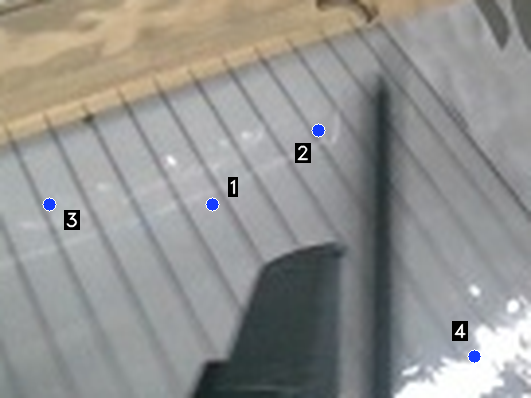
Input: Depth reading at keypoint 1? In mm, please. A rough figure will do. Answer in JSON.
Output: {"estimate_mm": 216}
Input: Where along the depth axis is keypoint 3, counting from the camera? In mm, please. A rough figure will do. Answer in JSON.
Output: {"estimate_mm": 217}
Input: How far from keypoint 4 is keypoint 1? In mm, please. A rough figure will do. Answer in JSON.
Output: {"estimate_mm": 75}
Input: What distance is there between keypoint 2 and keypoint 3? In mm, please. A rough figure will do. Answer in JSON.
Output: {"estimate_mm": 71}
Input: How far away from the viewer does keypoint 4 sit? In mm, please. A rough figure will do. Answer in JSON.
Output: {"estimate_mm": 192}
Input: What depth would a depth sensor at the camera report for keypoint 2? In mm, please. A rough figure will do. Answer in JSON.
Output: {"estimate_mm": 230}
